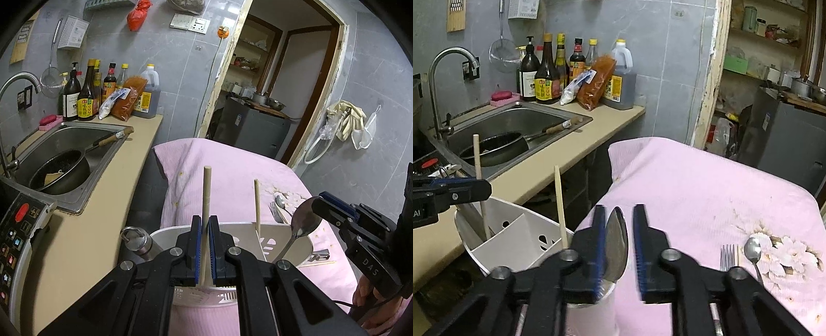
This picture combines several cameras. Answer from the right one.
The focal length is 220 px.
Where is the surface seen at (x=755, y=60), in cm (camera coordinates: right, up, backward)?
(121.6, 92.7, -153.8)

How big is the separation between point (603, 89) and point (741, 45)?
1596 millimetres

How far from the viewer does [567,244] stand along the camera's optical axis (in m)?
0.177

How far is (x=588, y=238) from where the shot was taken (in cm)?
9.6

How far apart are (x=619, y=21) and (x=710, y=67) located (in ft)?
1.239

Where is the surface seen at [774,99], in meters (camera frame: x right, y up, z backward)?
(0.824, 0.345, -0.939)

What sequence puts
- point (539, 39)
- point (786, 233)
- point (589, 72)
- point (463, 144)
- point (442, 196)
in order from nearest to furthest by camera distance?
point (442, 196) < point (786, 233) < point (463, 144) < point (589, 72) < point (539, 39)

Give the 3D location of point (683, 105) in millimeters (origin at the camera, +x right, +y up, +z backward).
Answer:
(236, 226, -773)

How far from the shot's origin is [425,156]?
32.1cm

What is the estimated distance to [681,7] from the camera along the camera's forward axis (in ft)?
1.955

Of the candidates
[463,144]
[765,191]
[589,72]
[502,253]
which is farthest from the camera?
[589,72]

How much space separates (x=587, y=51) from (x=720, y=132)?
3.910 ft

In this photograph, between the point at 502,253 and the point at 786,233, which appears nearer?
the point at 502,253

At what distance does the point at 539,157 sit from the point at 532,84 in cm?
43.1

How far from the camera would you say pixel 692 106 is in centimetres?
76.1

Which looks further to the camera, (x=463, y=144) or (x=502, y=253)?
(x=463, y=144)

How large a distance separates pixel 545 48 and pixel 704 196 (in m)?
0.704

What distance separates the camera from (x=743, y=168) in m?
0.480

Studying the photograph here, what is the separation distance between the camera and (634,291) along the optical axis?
0.252 metres

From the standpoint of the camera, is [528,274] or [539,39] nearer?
[528,274]

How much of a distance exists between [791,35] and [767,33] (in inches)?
9.37

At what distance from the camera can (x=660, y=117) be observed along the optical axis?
0.831 metres

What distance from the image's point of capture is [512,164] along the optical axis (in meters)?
0.437
